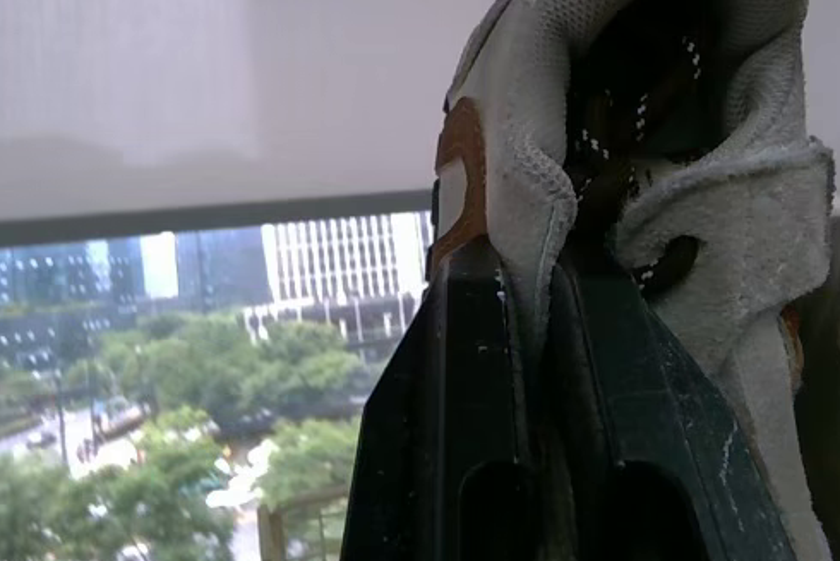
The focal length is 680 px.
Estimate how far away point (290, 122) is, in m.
0.86
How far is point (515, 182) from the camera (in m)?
0.09
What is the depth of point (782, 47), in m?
0.09
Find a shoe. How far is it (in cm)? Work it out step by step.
Location: (626, 98)
Edges: (437, 238), (826, 233)
Apparent size = √((826 − 437)² + (238 − 233)²) = 389 px
True size ≈ 5.5 cm
Depth = focal length × true size / apparent size = 680 × 5.5 / 389 = 9.6 cm
